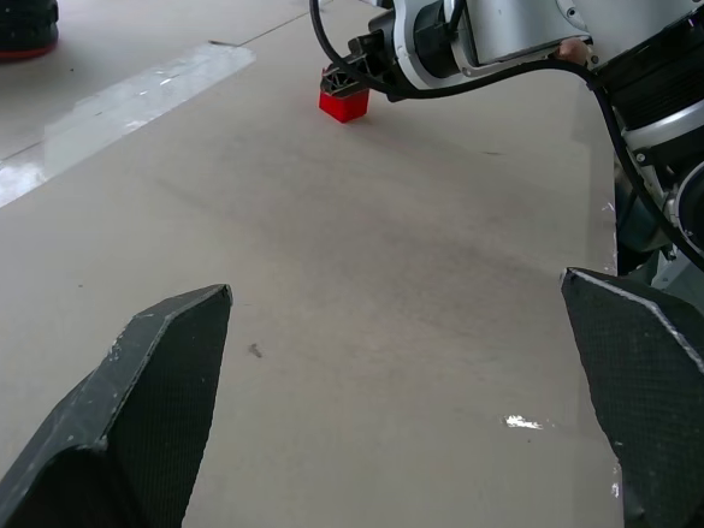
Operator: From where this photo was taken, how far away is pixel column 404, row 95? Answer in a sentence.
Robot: The camera sees pixel column 404, row 95 at a depth of 0.324 m.
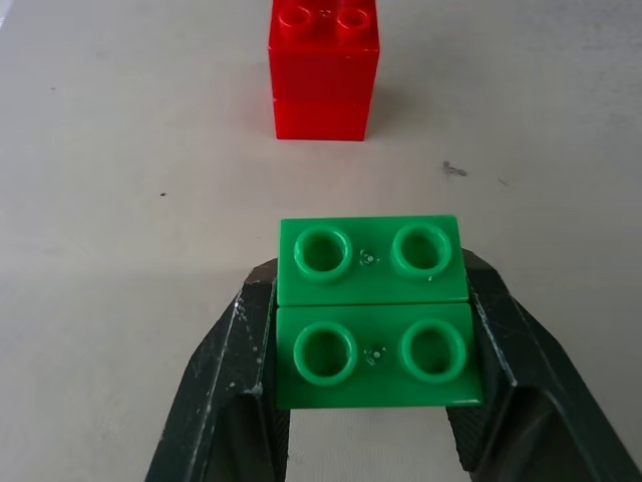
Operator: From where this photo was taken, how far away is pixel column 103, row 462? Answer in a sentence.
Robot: The camera sees pixel column 103, row 462 at a depth of 0.101 m.
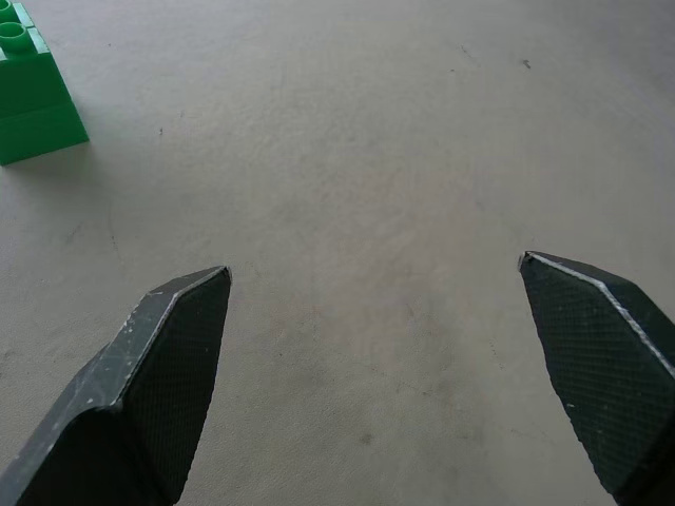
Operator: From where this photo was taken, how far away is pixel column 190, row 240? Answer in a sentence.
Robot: The camera sees pixel column 190, row 240 at a depth of 0.151 m.
